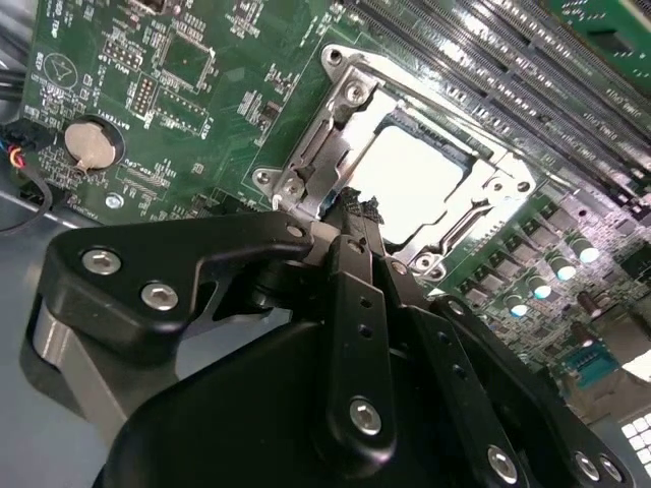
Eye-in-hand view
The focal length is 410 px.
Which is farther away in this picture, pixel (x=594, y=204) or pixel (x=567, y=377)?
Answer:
Pixel (x=567, y=377).
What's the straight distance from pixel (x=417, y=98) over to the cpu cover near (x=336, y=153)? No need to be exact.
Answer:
4 cm.
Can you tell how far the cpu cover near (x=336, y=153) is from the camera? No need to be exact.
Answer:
16 cm.
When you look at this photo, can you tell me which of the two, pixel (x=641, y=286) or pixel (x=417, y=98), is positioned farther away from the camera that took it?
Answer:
Pixel (x=641, y=286).
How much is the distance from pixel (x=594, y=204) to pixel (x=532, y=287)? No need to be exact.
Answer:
5 cm.
